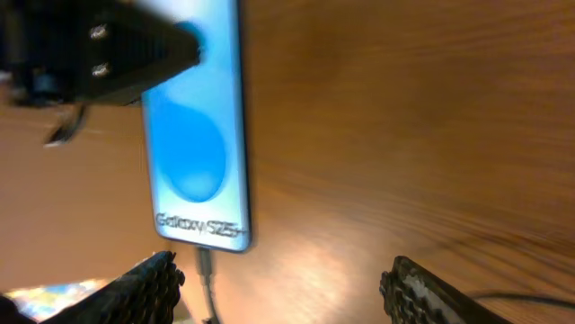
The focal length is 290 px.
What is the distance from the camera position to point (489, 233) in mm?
222

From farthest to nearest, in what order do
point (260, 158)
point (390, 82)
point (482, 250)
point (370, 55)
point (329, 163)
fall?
point (260, 158) → point (329, 163) → point (370, 55) → point (390, 82) → point (482, 250)

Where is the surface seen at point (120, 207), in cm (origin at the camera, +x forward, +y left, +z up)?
(77.6, 43.9, -12.4)

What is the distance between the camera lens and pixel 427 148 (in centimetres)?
26.5

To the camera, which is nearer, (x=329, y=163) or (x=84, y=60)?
(x=84, y=60)

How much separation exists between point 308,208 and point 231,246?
0.763ft

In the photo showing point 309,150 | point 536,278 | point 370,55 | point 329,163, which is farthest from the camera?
point 309,150

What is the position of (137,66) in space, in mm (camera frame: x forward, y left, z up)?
(160, 82, 52)

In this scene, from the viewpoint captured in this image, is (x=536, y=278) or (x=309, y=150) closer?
(x=536, y=278)

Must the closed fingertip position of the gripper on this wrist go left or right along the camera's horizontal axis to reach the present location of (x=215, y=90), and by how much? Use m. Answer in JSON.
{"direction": "left", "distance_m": 0.036}

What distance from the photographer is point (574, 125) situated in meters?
0.189

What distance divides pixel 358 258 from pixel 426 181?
11.3 centimetres

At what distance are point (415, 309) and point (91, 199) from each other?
2.761 feet

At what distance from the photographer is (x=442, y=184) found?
25.3cm

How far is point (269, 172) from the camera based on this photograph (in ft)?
1.530

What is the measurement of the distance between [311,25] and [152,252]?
764mm

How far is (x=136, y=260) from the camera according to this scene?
82.8 cm

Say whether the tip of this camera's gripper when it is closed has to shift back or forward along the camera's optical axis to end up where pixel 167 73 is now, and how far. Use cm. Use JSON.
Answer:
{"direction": "forward", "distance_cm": 6.5}

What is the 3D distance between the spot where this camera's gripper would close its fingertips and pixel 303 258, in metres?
0.309

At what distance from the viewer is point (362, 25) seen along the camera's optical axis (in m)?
0.338

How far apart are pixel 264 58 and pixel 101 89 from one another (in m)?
0.373

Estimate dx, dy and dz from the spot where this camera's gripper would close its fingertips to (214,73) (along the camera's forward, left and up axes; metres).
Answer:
(0.057, 0.037, 0.080)

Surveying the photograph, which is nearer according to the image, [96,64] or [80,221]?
[96,64]

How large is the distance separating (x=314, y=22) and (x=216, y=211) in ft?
1.111

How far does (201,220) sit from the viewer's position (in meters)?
0.171

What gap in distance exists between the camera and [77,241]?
2.414ft

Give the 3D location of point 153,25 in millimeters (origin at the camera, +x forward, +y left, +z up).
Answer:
(154, 70, 72)
